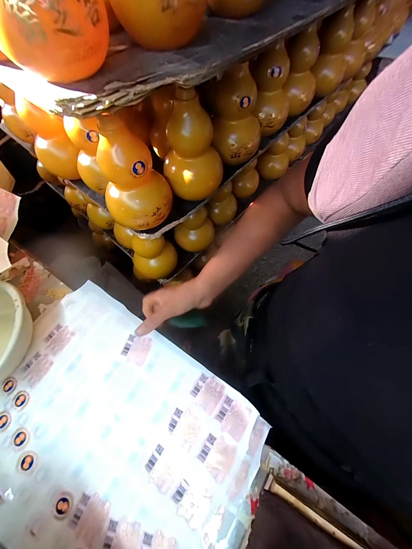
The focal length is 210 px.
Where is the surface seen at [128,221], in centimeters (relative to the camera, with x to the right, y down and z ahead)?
(-12.0, -8.3, 32.9)

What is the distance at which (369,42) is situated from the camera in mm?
613

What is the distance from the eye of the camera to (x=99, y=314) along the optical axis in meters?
0.383

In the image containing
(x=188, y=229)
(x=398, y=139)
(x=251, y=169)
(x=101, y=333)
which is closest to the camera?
(x=398, y=139)

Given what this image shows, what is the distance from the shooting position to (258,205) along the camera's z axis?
0.338m

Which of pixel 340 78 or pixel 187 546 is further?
pixel 340 78

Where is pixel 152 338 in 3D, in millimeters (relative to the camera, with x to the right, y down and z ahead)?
(-90, 108, 359)

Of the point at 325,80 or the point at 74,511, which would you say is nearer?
the point at 74,511

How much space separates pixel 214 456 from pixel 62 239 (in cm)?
117.4

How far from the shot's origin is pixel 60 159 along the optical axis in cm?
39.4

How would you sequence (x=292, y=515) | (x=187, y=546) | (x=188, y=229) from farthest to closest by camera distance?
1. (x=188, y=229)
2. (x=187, y=546)
3. (x=292, y=515)

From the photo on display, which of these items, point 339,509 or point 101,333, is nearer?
point 339,509

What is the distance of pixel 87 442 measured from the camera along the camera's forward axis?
0.990ft

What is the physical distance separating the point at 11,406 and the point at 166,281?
342 mm

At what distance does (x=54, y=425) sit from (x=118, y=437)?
0.095 m

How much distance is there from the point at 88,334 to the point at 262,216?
0.350 meters

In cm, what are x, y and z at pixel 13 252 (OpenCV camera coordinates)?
(-40.9, -4.6, 45.2)

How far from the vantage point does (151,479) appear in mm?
284

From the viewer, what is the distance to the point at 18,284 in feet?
1.391

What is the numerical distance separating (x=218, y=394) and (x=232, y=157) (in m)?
0.413

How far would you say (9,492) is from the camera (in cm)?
27.8

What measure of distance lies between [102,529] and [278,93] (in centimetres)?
75.7

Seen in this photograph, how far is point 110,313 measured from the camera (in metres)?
0.383
